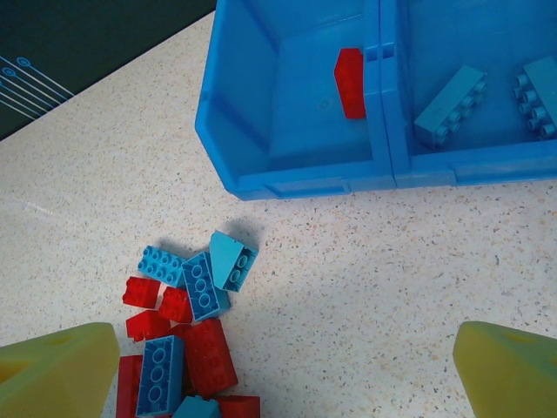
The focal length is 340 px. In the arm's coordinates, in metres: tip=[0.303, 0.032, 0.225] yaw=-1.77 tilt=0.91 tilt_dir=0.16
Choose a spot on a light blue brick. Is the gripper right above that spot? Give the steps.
Light blue brick: pixel (451, 106)
Where the gripper would land: (393, 341)
Offset right in the image ≈ 0.073 m
Offset up in the image ≈ 0.179 m
Image right, in the arm's axes = (cos(yaw), sin(yaw)) = (cos(-1.77), sin(-1.77)) = (-0.198, -0.980)
Image up, in the arm's axes = (-sin(yaw), cos(yaw)) = (0.980, -0.198)
Move = offset right * image right + offset up * image up = 0.073 * (-0.198, -0.980) + 0.179 * (0.980, -0.198) = (0.161, -0.107) m
Goal = tip + move = (0.303, 0.032) + (0.161, -0.107) = (0.464, -0.075) m
Length of the move = sqrt(0.161^2 + (-0.107)^2) = 0.193 m
Lined up (within 0.02 m)? 0.193 >= 0.02, so no
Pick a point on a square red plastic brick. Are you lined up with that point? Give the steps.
Square red plastic brick: pixel (142, 291)
Where the gripper would land: (393, 341)
Offset right in the image ≈ -0.261 m
Offset up in the image ≈ 0.055 m
Image right, in the arm's axes = (cos(yaw), sin(yaw)) = (cos(-1.77), sin(-1.77)) = (-0.198, -0.980)
Image up, in the arm's axes = (-sin(yaw), cos(yaw)) = (0.980, -0.198)
Move = offset right * image right + offset up * image up = -0.261 * (-0.198, -0.980) + 0.055 * (0.980, -0.198) = (0.106, 0.245) m
Goal = tip + move = (0.303, 0.032) + (0.106, 0.245) = (0.409, 0.277) m
Length of the move = sqrt(0.106^2 + 0.245^2) = 0.267 m
Lined up (within 0.02 m)? 0.267 >= 0.02, so no
